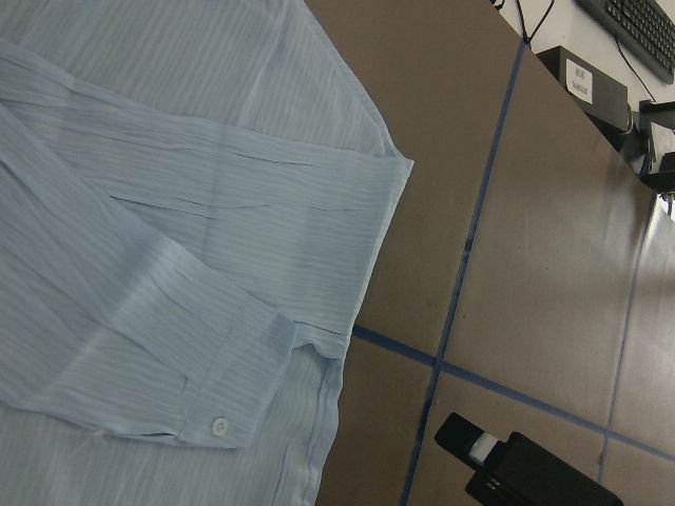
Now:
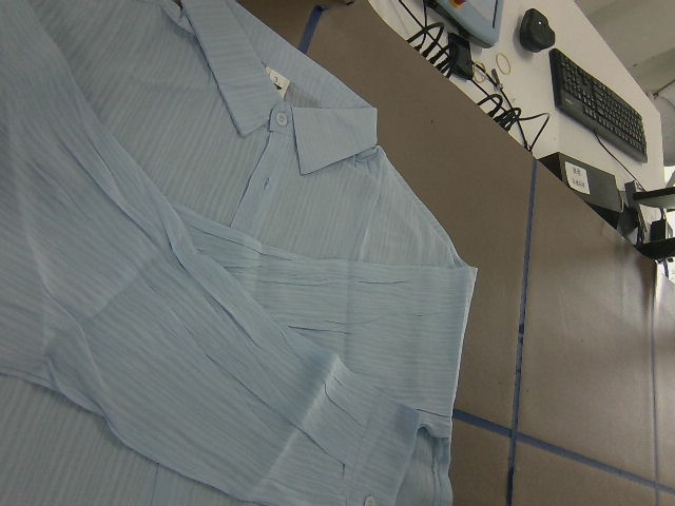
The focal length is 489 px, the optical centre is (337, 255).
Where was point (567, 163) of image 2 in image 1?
[570, 62]
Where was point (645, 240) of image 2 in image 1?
[652, 171]
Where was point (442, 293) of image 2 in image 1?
[360, 186]
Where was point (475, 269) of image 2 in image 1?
[410, 162]
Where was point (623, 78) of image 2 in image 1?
out of view
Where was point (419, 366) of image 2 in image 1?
[312, 271]
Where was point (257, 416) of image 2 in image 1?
[47, 308]
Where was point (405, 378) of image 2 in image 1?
[290, 284]
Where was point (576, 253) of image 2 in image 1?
[557, 166]
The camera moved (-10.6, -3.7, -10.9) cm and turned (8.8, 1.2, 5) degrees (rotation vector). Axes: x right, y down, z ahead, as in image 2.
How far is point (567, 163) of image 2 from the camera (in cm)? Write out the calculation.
In image 1: (570, 62)
Lens distortion: small
With the camera's turn undone = (570, 62) rotated by (-8.8, -1.2, -5) degrees = (533, 128)
Shift in y = 128 - 163 = -35 px
Pixels from centre = 128 - 255 = -127 px
Depth = (focal length · move down - pixels from centre · move ahead) / shift = (489 · (-3.7) - (-127) · (-10.9)) / (-35) = (-1809.3 - 1384.3) / (-35) = -3193.6 / (-35) = 91.2 cm
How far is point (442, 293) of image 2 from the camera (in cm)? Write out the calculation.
In image 1: (360, 186)
Lens distortion: small
With the camera's turn undone = (360, 186) rotated by (-8.8, -1.2, -5) degrees = (347, 260)
Shift in x = 347 - 442 = -95 px
Pixels from centre = 347 - 337 = 10 px
Depth = (focal length · move right - pixels from centre · move ahead) / shift = (489 · (-10.6) - 10 · (-10.9)) / (-95) = (-5183.4 - (-109)) / (-95) = -5074.4 / (-95) = 53.4 cm
